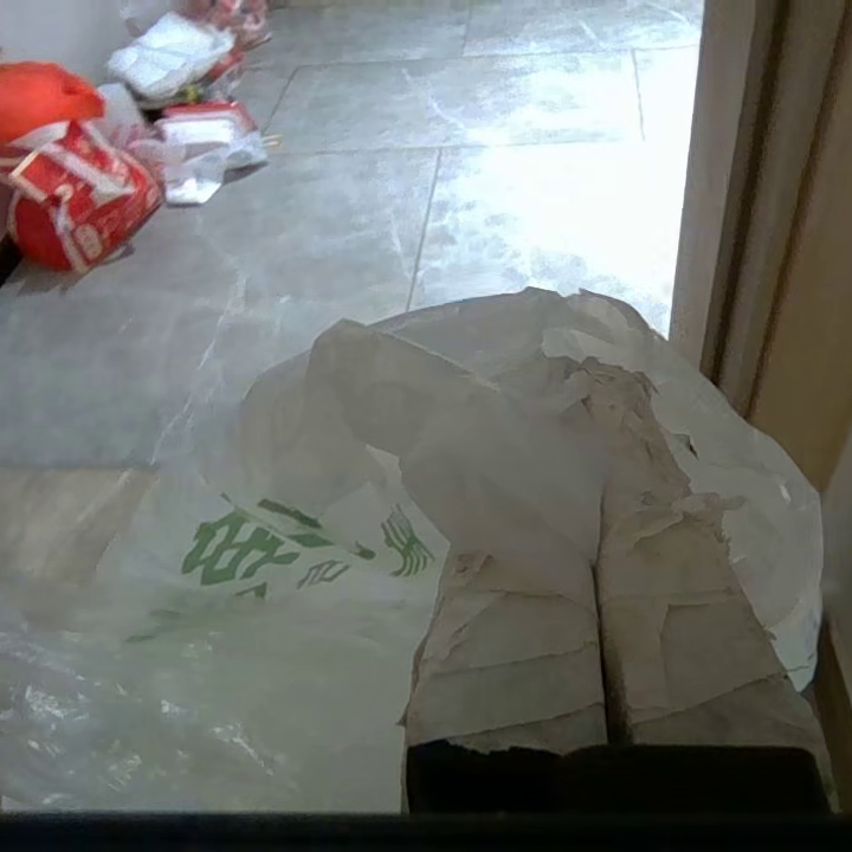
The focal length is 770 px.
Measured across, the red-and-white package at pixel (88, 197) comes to 10.2 inches.
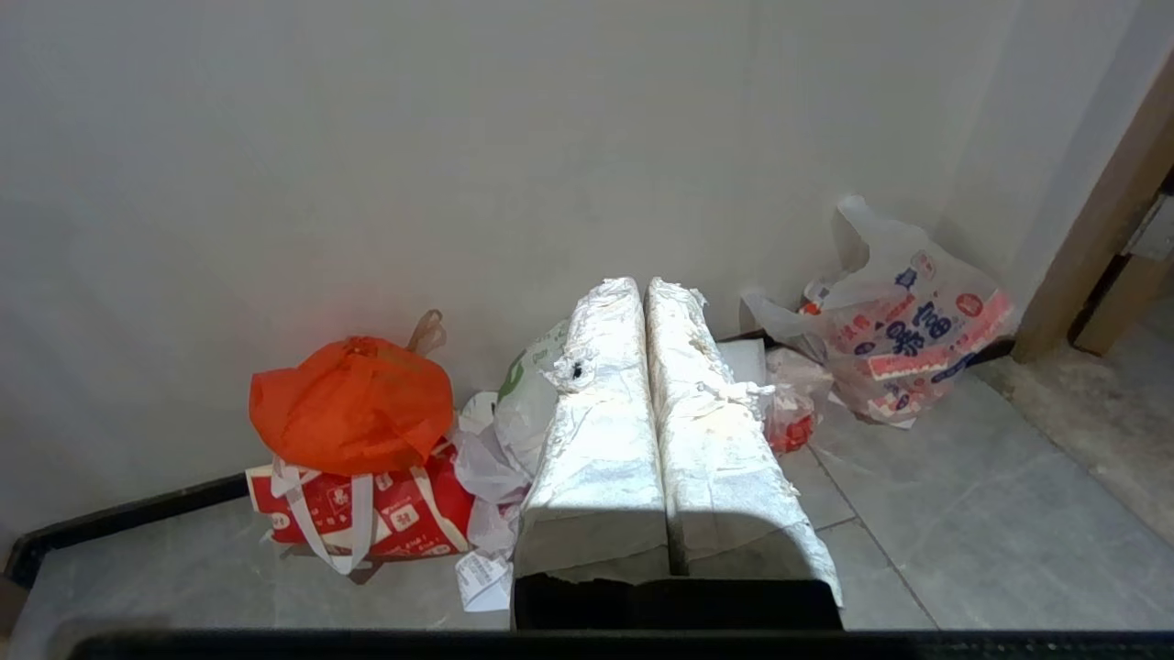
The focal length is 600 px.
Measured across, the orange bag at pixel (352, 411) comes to 9.1 inches.
